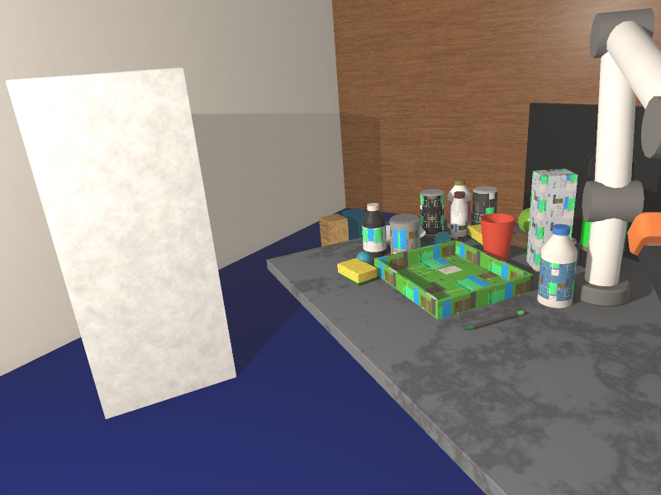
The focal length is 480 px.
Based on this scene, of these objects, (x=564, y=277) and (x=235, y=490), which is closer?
(x=564, y=277)

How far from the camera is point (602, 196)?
86.8 cm

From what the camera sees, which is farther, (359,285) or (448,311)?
(359,285)

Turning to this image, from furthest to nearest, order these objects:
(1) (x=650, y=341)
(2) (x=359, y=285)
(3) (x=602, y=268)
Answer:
(2) (x=359, y=285)
(3) (x=602, y=268)
(1) (x=650, y=341)

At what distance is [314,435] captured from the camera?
6.404 ft

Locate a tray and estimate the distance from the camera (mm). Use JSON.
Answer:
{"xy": [452, 277], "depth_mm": 1092}

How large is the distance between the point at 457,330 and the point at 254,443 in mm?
1341

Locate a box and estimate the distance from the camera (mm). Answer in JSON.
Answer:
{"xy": [549, 209], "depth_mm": 1040}

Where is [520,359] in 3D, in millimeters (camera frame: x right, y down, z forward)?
(310, 183, 787)

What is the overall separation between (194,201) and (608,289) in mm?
1592

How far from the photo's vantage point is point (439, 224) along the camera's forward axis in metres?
1.357

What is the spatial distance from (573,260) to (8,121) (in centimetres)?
263.5

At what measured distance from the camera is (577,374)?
739mm

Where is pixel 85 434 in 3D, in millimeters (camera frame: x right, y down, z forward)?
(-1049, 801, 2062)

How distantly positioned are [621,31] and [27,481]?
2312 millimetres

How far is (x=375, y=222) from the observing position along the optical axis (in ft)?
3.996

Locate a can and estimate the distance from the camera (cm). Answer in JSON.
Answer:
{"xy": [483, 202], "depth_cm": 132.1}

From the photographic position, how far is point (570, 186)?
3.346 ft

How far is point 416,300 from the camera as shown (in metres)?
0.991

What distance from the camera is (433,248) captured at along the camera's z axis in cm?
119.1
